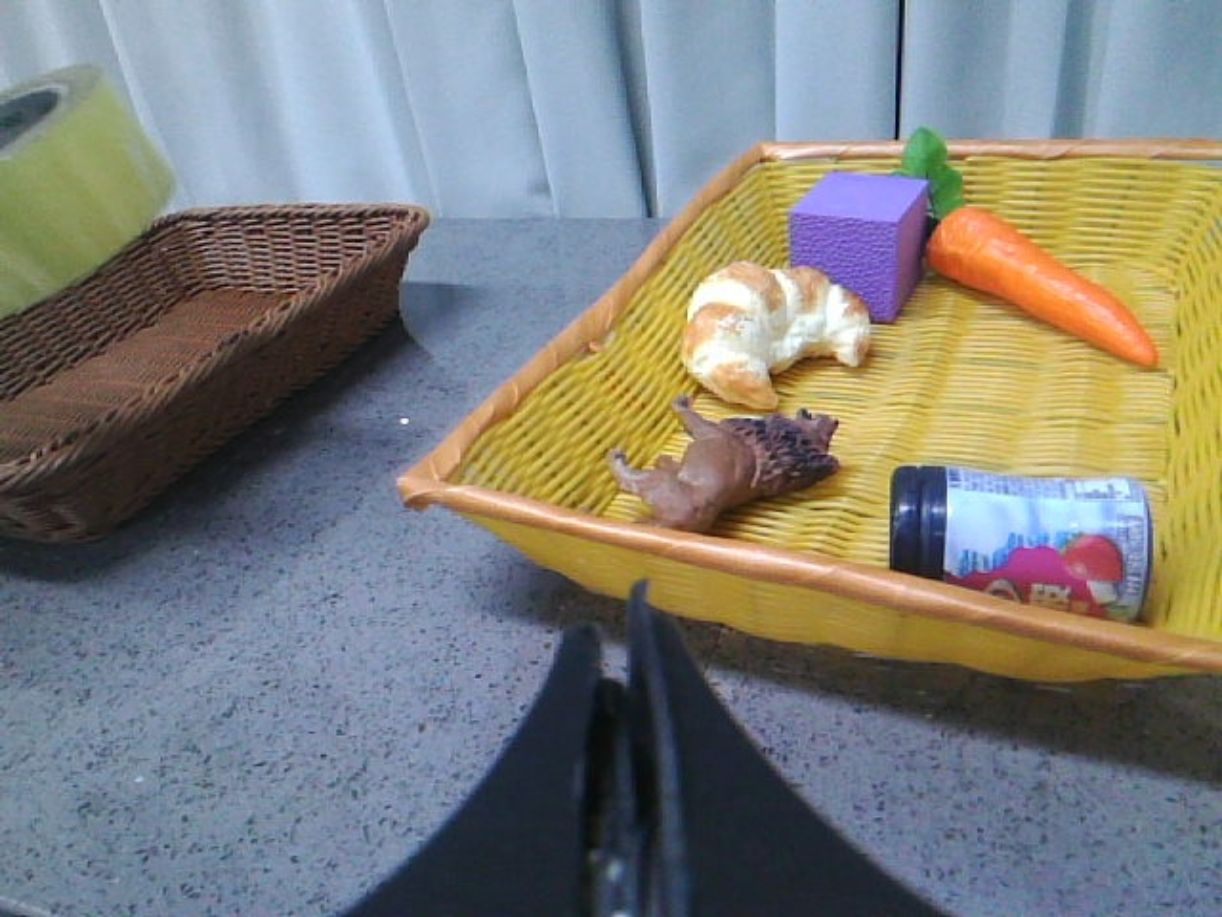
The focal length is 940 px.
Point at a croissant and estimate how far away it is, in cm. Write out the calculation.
Position in the image: (764, 329)
Opposite edges: (685, 329), (867, 347)
Span in pixels = √((867 − 685)² + (347 − 329)²) = 183 px
True span ≈ 9.5 cm
Depth = focal length × true span / span in pixels = 940 × 9.5 / 183 = 48.8 cm
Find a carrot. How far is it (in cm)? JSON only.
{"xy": [1030, 285], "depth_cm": 48.7}
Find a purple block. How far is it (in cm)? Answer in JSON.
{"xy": [860, 239], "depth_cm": 49.9}
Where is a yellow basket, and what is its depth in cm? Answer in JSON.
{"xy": [573, 514], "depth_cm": 31.2}
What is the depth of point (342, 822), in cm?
30.1
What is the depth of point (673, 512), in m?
0.369
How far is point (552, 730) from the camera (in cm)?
8.7
